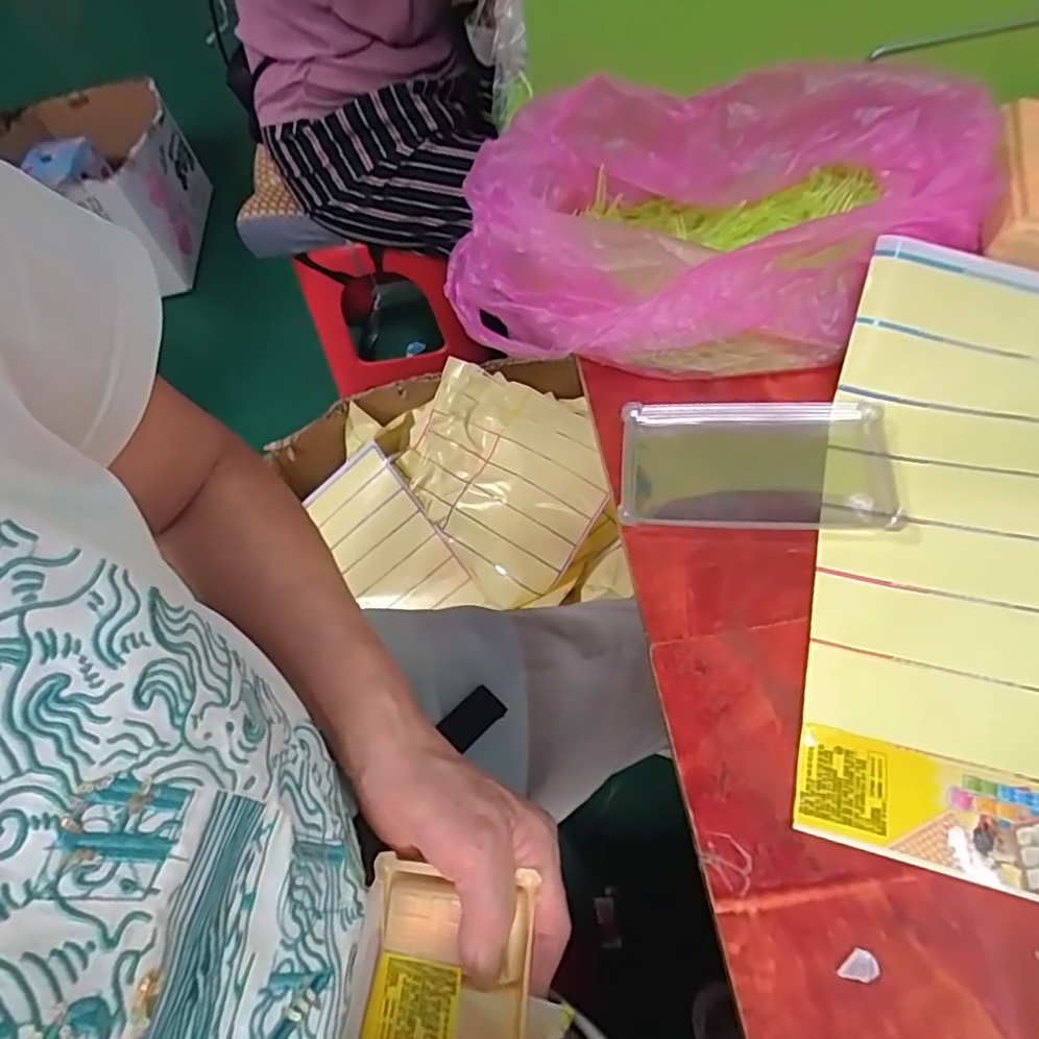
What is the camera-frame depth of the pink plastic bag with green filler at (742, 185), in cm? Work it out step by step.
Opposite edges: (463, 189), (999, 189)
Physical span across the view ≈ 34.0 cm
Span in the image = 999 - 463 = 536 px
Focal length ≈ 640 px
Depth = focal length × physical span / span in the image = 640 × 34.0 / 536 = 40.6 cm
